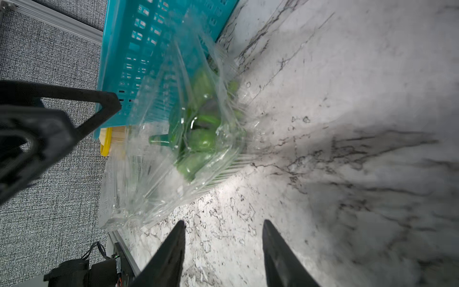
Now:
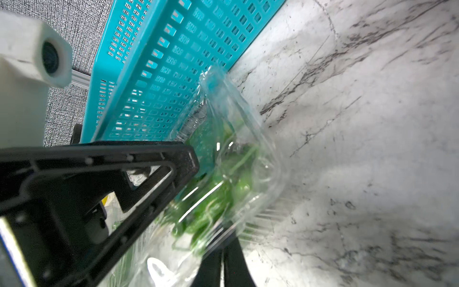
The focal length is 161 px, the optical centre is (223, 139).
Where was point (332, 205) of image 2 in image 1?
[293, 121]
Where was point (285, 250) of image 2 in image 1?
[253, 164]
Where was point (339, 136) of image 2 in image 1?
[308, 57]
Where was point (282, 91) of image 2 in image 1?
[268, 20]
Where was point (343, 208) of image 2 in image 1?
[300, 123]
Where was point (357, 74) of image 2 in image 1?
out of view
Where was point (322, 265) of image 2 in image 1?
[278, 171]
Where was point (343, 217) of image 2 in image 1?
[299, 130]
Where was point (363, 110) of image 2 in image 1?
[334, 26]
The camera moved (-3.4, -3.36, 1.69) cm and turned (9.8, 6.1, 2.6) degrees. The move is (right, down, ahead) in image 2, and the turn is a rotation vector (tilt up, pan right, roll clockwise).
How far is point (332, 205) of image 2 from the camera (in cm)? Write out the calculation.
Match in image 1: (293, 121)
Lens distortion: small
Without the rotation = (293, 121) rotated by (-9.8, -6.1, -2.6) degrees = (273, 146)
Disparity in x = 273 − 332 = -59 px
Pixels from centre = 273 − 223 = 50 px
Depth = (focal length × move right − pixels from centre × move ahead) / disparity = (161 × (-3.4) − 50 × 1.69) / (-59) = (-547.4 − 84.5) / (-59) = -631.9 / (-59) = 10.7 cm
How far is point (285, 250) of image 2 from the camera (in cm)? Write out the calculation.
Match in image 1: (253, 164)
Lens distortion: small, but non-square pixels can throw off triangulation
Depth by eye ≈ 12.1 cm
